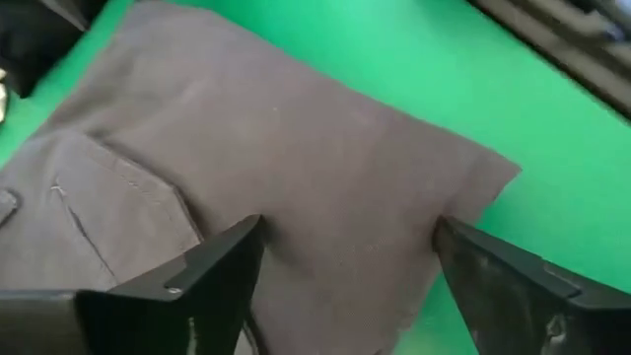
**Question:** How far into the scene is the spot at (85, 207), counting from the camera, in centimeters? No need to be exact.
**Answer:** Its depth is about 15 cm.

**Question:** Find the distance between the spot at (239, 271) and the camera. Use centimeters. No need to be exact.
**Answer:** The camera is 8 cm from the spot at (239, 271).

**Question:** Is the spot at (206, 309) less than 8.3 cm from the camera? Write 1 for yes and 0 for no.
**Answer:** 1

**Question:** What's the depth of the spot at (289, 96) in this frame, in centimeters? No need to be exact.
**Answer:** I'd say 13 cm.

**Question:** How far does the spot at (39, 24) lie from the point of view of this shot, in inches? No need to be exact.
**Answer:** It's 12 in away.

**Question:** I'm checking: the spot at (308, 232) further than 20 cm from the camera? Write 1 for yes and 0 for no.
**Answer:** 0

